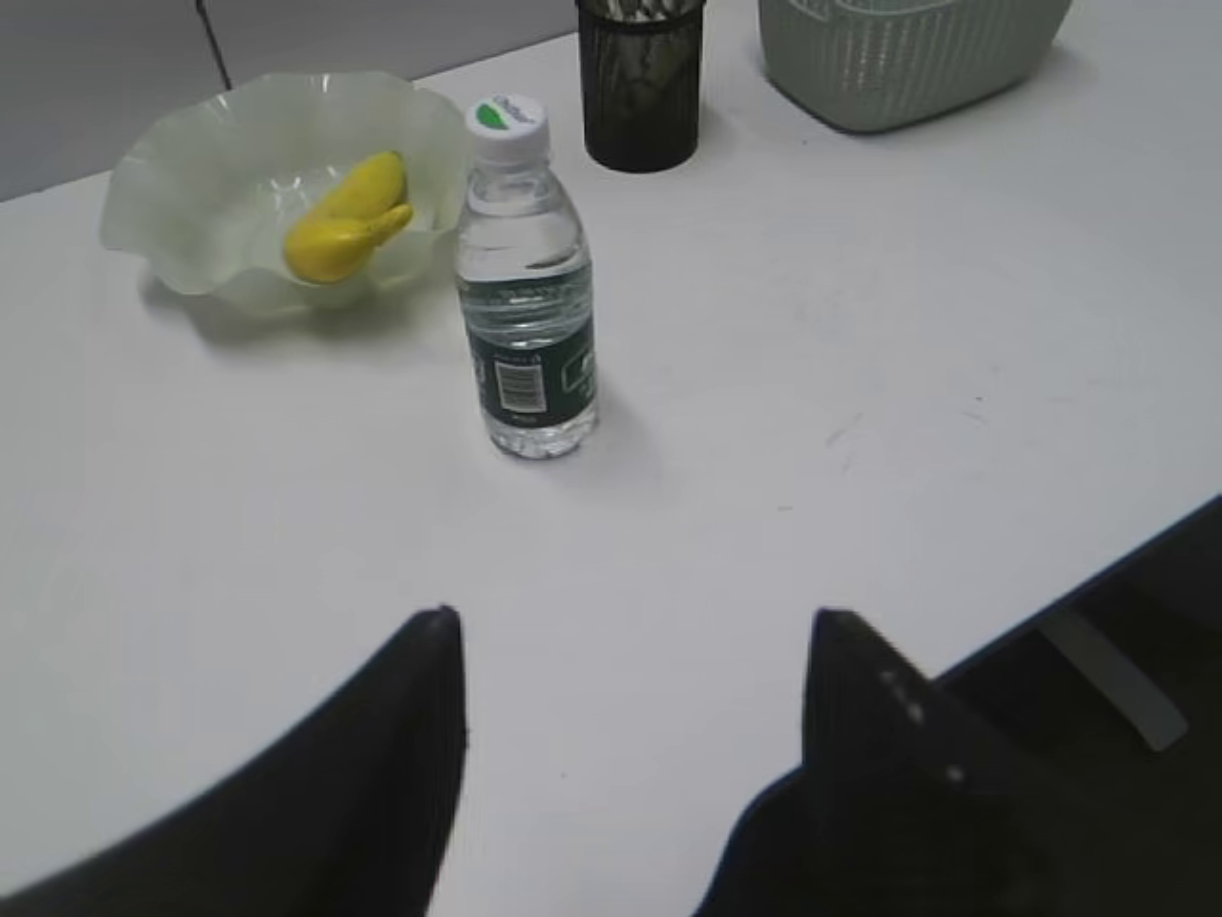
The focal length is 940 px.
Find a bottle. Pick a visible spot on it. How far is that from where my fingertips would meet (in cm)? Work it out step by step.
Where the fingertips would meet: at (633, 700), depth ≈ 12.0 cm
Bottle: at (529, 308), depth ≈ 39.0 cm
Forward = object depth - fingertip depth = 39.0 - 12.0 = 27.0 cm
Right of the fingertips ≈ -3.7 cm
Down from the fingertips ≈ -8.3 cm
Straight-line distance = sqrt(forward^2 + right^2 + down^2) = sqrt(27.0^2 + (-3.7)^2 + (-8.3)^2) = 28.5 cm
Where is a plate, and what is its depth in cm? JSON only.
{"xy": [163, 201], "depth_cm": 55.9}
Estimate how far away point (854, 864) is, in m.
0.099
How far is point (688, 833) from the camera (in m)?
0.343
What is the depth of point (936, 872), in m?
0.076
